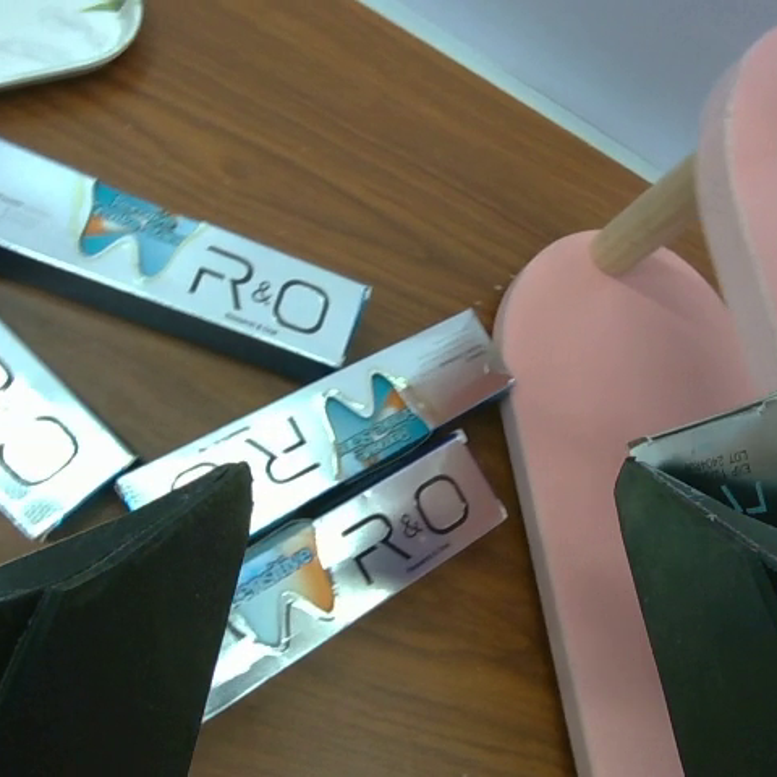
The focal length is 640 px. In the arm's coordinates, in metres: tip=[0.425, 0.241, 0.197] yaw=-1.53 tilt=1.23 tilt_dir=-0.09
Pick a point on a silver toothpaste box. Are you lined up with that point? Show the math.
Silver toothpaste box: pixel (57, 227)
Going straight down, the gripper lands at: (323, 540)
Gap right in the image ≈ -0.123 m
Gap up in the image ≈ 0.127 m
Image right, in the arm's axes = (cos(yaw), sin(yaw)) = (cos(-1.53), sin(-1.53)) = (0.041, -0.999)
Image up, in the arm's axes = (-sin(yaw), cos(yaw)) = (0.999, 0.041)
Move = gap right × image right + gap up × image up = -0.123 × (0.041, -0.999) + 0.127 × (0.999, 0.041) = (0.122, 0.128) m
Goal = tip + move = (0.425, 0.241) + (0.122, 0.128) = (0.547, 0.369) m
Length of the move = √(0.122² + 0.128²) = 0.177 m
Lined up (within 0.02 m)? 0.177 ≥ 0.02, so no
